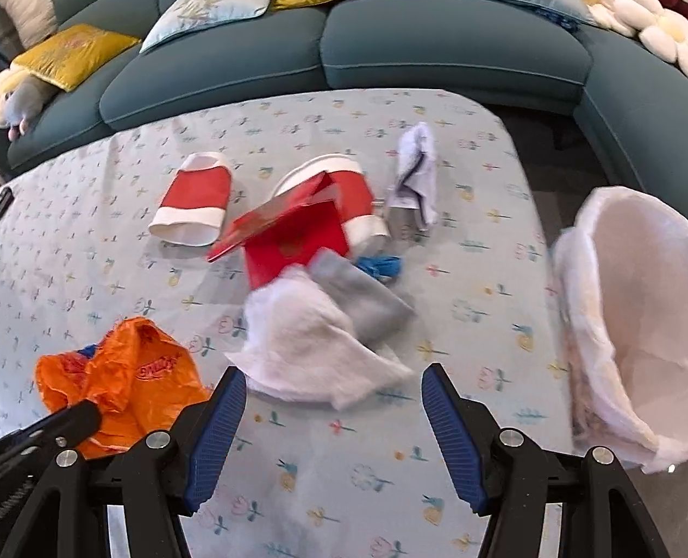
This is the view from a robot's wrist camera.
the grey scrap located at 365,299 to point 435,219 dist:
106 mm
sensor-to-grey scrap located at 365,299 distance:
211 mm
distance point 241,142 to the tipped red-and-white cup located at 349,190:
187 mm
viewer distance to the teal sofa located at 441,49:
615 mm
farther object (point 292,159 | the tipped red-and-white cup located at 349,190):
Point 292,159
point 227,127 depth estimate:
376 mm
